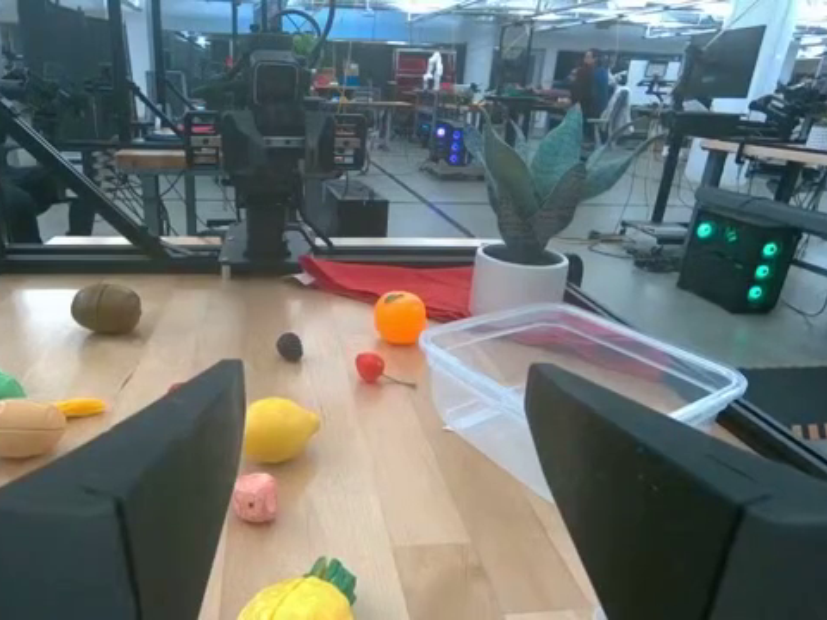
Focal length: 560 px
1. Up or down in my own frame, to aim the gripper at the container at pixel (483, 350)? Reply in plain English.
In the end effector's frame, the vertical direction toward the container at pixel (483, 350) is down.
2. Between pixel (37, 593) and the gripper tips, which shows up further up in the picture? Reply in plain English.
In the picture, the gripper tips appear further up.
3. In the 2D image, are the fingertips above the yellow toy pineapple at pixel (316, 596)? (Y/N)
Y.
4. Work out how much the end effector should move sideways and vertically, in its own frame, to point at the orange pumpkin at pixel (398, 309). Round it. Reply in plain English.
Move the gripper 5 cm right and 14 cm down.
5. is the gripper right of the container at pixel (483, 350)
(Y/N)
N.
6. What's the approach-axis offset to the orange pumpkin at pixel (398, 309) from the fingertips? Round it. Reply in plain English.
Still 42 cm.
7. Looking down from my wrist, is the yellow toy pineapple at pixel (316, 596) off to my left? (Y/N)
Y.
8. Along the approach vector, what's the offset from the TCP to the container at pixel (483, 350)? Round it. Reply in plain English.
Close to 32 cm.
